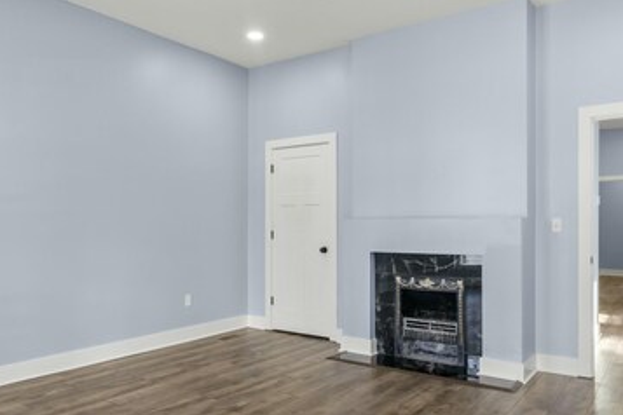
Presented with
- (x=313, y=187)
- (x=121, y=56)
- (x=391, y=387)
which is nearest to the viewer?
(x=391, y=387)

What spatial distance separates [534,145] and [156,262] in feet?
12.0

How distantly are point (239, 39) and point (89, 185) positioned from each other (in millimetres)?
2099

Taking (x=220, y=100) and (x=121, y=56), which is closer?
(x=121, y=56)

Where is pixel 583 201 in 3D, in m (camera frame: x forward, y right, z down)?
(4.32, 2.20, -0.04)

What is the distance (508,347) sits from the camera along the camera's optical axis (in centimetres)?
419

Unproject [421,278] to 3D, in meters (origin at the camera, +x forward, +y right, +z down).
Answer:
(4.67, 0.98, 0.64)

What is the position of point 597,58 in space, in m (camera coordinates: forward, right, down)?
(4.38, 2.32, -1.20)

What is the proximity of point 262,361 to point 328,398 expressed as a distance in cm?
111

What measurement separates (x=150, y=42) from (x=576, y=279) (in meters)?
4.45

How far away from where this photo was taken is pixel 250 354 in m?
4.84

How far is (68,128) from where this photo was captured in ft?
14.4

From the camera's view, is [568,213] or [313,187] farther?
[313,187]

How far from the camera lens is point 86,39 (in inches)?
180

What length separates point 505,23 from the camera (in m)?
4.48

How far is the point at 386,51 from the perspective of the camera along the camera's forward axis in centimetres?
509

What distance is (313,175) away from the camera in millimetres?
5793

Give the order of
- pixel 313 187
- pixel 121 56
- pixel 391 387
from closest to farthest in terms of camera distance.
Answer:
pixel 391 387
pixel 121 56
pixel 313 187

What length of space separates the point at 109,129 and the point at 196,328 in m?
2.24

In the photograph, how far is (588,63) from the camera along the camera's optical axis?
4.42 meters

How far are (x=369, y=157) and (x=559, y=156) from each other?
165 cm

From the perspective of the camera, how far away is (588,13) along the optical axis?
4.44 meters
